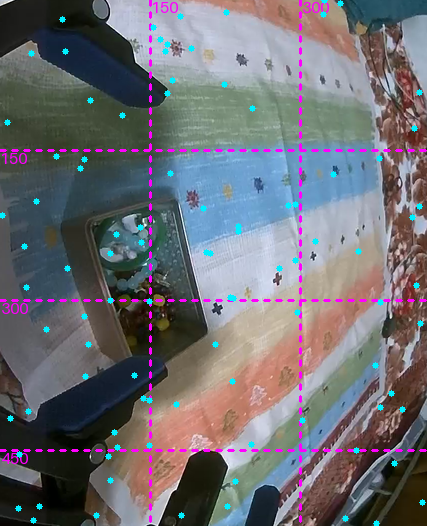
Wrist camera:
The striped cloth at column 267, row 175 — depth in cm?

43.2 centimetres.

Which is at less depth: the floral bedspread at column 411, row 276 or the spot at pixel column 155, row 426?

The spot at pixel column 155, row 426.

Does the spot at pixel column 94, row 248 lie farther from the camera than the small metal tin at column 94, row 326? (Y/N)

N.

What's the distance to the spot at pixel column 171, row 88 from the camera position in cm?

30.8 centimetres.

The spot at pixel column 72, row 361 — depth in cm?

25.5 centimetres.

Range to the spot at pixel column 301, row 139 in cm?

47.6 centimetres.

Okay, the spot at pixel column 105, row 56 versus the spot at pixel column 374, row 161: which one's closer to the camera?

The spot at pixel column 105, row 56.

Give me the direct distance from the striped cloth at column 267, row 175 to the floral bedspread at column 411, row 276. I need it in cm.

71.6 centimetres.

